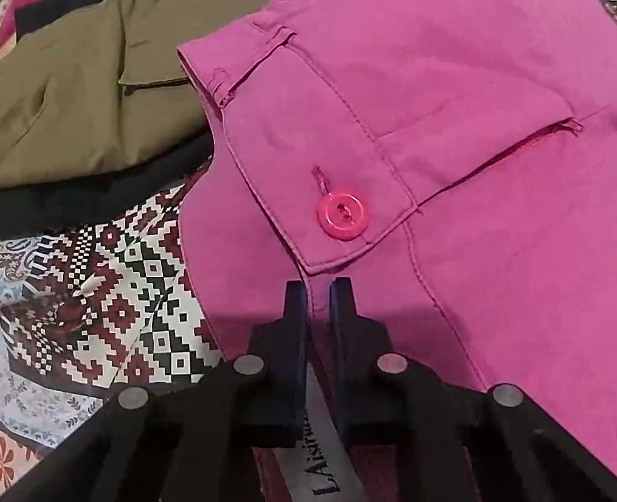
<question>Of the white brand label near (326,475) and the folded olive pants near (71,98), which one is farther from the camera?
(1) the folded olive pants (2) the white brand label</question>
<answer>(1) the folded olive pants</answer>
<question>Camera distance of the black garment near (83,195)?
(1) 20 cm (2) 10 cm (3) 5 cm (4) 3 cm</question>
<answer>(1) 20 cm</answer>
<question>Which of these two is further from the camera: the point at (397,397), the pink pants near (496,98)?
(1) the point at (397,397) (2) the pink pants near (496,98)</question>
<answer>(2) the pink pants near (496,98)</answer>
<question>What is the depth value of the pink button near (343,216)?
(1) 23 cm (2) 11 cm</question>
<answer>(2) 11 cm</answer>
<question>What's the distance to the point at (403,315) from the camera position?
(1) 5 cm (2) 10 cm</question>
<answer>(2) 10 cm</answer>
<question>Does the point at (582,348) sit beyond the 20 cm mark from the camera?
(1) Yes (2) No</question>
<answer>(2) No</answer>
<question>Which is at a greater distance from the camera, the point at (374,138) or the point at (158,159)?
(1) the point at (374,138) (2) the point at (158,159)</question>
<answer>(2) the point at (158,159)</answer>
<question>Need depth of the point at (73,41) from the camera.
(1) 21 cm (2) 42 cm</question>
<answer>(1) 21 cm</answer>
